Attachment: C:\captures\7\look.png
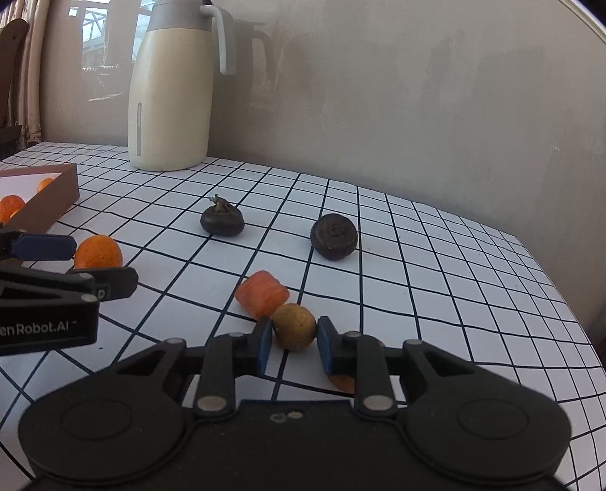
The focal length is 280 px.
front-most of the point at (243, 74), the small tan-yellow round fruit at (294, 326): The small tan-yellow round fruit at (294, 326).
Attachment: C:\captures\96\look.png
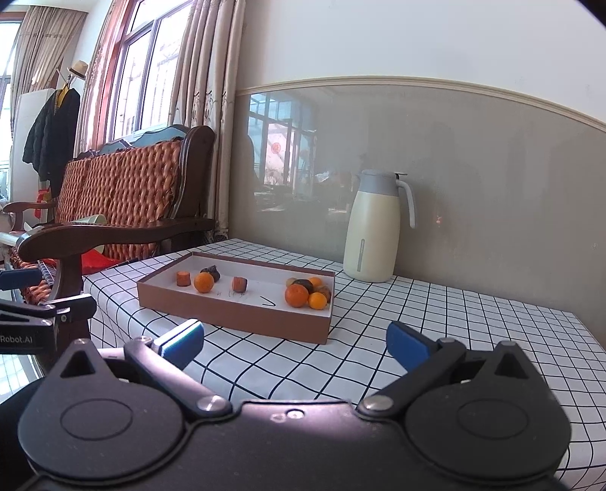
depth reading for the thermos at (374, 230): 649 millimeters.
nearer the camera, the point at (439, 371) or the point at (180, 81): The point at (439, 371).
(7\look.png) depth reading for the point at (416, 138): 407 millimeters.
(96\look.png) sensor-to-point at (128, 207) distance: 993 millimeters.
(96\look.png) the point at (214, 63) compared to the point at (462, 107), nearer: The point at (462, 107).
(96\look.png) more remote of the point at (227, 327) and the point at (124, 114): The point at (124, 114).
